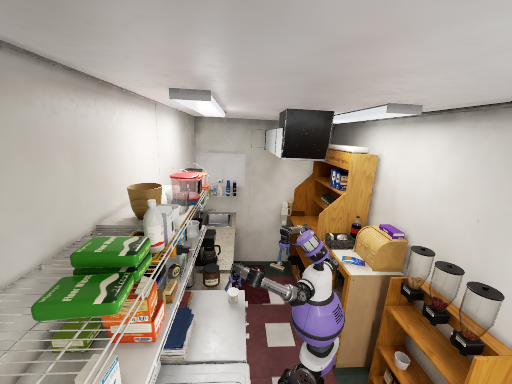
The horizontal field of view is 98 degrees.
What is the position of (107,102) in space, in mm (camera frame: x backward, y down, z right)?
(-1161, -467, -774)

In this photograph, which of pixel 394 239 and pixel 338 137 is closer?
pixel 394 239

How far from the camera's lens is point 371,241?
207.1 centimetres

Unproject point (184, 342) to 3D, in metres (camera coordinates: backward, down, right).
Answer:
(-1.289, 0.871, -0.414)

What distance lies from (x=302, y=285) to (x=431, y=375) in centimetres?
131.9

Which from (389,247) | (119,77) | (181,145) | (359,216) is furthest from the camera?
(181,145)

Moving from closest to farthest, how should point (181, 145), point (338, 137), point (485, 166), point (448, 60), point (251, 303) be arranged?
point (448, 60)
point (485, 166)
point (181, 145)
point (251, 303)
point (338, 137)

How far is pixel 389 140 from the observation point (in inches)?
88.29

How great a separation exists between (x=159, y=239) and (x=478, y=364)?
1.697m

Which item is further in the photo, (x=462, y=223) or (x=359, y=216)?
(x=359, y=216)

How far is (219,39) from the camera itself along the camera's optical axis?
562mm

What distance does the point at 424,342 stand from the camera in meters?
1.518

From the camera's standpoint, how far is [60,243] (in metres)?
0.880

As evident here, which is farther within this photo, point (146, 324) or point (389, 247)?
point (389, 247)

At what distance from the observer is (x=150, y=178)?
1.748 metres

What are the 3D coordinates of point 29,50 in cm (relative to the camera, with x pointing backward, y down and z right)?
(-71.4, -45.4, -72.6)

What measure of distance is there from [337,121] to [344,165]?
0.509 metres

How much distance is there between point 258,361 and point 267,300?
852mm

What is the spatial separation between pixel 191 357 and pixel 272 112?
2090 mm

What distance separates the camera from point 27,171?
0.735 m

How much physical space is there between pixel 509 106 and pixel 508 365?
1.363m

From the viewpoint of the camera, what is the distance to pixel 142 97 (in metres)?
1.555

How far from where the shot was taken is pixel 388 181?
224.0cm
